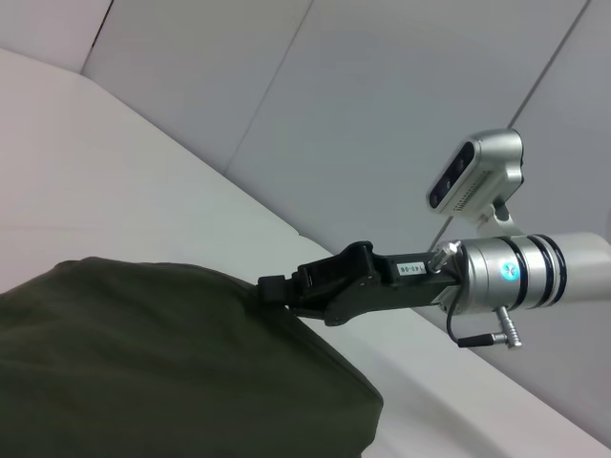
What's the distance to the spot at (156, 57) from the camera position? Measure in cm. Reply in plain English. It's about 106.3 cm away.
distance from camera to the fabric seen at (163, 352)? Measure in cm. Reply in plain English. Around 39.6 cm.
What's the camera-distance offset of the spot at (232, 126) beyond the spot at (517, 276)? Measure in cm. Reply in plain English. 54.3 cm, approximately.
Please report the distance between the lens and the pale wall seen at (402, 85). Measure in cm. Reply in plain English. About 88.4 cm.
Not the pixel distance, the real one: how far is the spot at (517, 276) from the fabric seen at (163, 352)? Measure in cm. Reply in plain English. About 27.8 cm, straight-line.
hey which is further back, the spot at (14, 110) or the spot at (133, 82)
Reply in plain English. The more distant is the spot at (133, 82).
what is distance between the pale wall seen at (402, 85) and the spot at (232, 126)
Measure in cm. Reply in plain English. Somewhere around 30.1 cm.
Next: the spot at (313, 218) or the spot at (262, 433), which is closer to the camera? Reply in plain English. Going with the spot at (262, 433).
